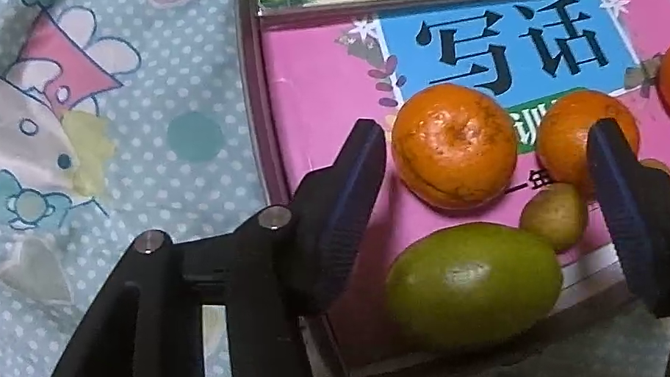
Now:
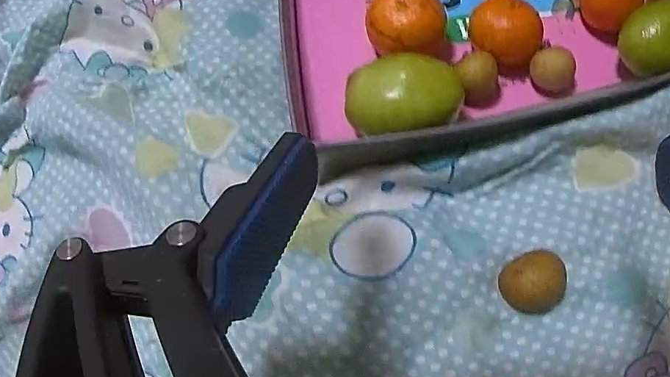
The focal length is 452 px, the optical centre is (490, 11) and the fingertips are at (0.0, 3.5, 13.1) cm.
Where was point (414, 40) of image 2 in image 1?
[480, 194]
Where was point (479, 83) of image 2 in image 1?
[569, 238]
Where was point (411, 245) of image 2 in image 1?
out of view
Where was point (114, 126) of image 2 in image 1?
[42, 334]
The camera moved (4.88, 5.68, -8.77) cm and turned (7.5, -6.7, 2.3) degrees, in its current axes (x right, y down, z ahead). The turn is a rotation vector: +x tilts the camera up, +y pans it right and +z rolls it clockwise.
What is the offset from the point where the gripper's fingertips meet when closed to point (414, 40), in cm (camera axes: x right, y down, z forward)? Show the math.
Same point in image 1: (480, 194)
Lens distortion: small
With the camera's turn undone = (480, 194) rotated by (-7.5, 6.7, -2.3) degrees = (543, 268)
Parallax in y = 268 - 40 = 228 px
Pixels from centre = 268 - 11 = 257 px
Depth = (focal length × move down - pixels from centre × move ahead) / parallax = (452 × 5.68 - 257 × (-8.77)) / 228 = (2567.36 - (-2253.89)) / 228 = 4821.25 / 228 = 21.1 cm
Right of the camera = (x - centre x) × depth / focal length = (414 - 490) × 21.1 / 452 = -3.5 cm
Down from the camera = (y - centre y) × depth / focal length = (40 - 11) × 21.1 / 452 = 1.4 cm
Offset = (right, down, depth) - fingertips = (-3.5, 1.4, 21.1) - (0.0, 3.5, 13.1) = (-3.5, -2.1, 8.0) cm
Between the fingers? no
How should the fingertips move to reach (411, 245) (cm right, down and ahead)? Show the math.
Same point in image 1: out of view, so can't triangulate
Depth ≈ 15.6 cm
Right of the camera ≈ -3.0 cm
Down from the camera ≈ 9.0 cm
Offset = (right, down, depth) - fingertips = (-3.0, 9.0, 15.6) - (0.0, 3.5, 13.1) = (-3.0, 5.5, 2.5) cm
Between the fingers? no
